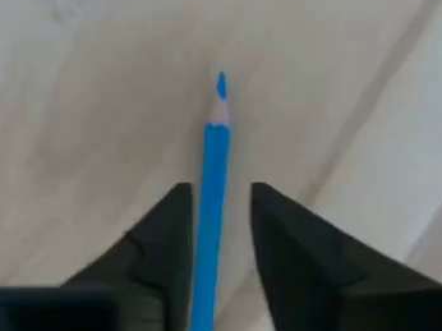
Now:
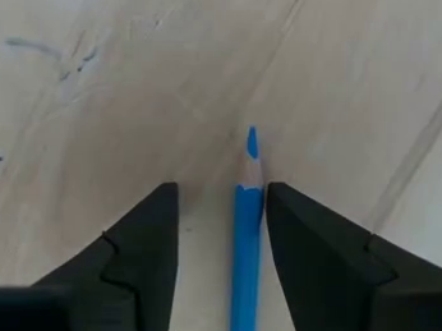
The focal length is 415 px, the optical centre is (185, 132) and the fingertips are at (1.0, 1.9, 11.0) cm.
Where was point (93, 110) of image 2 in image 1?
[83, 48]
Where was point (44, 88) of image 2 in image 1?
[39, 26]
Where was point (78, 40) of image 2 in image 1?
out of view
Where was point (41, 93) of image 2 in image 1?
[36, 30]
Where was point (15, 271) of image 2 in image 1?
[4, 196]
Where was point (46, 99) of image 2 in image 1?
[40, 35]
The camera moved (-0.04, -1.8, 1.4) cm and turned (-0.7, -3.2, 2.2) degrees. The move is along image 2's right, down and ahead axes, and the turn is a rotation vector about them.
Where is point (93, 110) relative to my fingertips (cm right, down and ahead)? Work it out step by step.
Same point in image 1: (83, 48)
Lens distortion: small
With the camera's turn undone = (83, 48) rotated by (0.7, 3.2, -2.2) degrees = (104, 47)
Parallax in y = 47 - 110 = -63 px
Pixels from centre = 47 - 132 = -85 px
Depth = (focal length * move down - pixels from centre * move ahead) / parallax = (415 * (-1.8) - (-85) * 1.4) / (-63) = (-747 - (-119)) / (-63) = -628 / (-63) = 10.0 cm
Right of the camera = (x - centre x) * depth / focal length = (93 - 185) * 10.0 / 415 = -2.2 cm
Down from the camera = (y - centre y) * depth / focal length = (110 - 132) * 10.0 / 415 = -0.5 cm
Offset = (right, down, depth) - fingertips = (-2.2, -0.5, 10.0) - (1.0, 1.9, 11.0) = (-3.2, -2.4, -1.0) cm
If I closed now, would that point be between the fingertips? no
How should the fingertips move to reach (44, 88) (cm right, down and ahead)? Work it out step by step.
Same point in image 1: (39, 26)
Lens distortion: small
With the camera's turn undone = (39, 26) rotated by (0.7, 3.2, -2.2) degrees = (60, 28)
Parallax in y = 28 - 88 = -60 px
Pixels from centre = 28 - 132 = -104 px
Depth = (focal length * move down - pixels from centre * move ahead) / parallax = (415 * (-1.8) - (-104) * 1.4) / (-60) = (-747 - (-145.6)) / (-60) = -601.4 / (-60) = 10.0 cm
Right of the camera = (x - centre x) * depth / focal length = (44 - 185) * 10.0 / 415 = -3.4 cm
Down from the camera = (y - centre y) * depth / focal length = (88 - 132) * 10.0 / 415 = -1.1 cm
Offset = (right, down, depth) - fingertips = (-3.4, -1.1, 10.0) - (1.0, 1.9, 11.0) = (-4.4, -3.0, -1.0) cm
If I closed now, would that point be between the fingertips? no
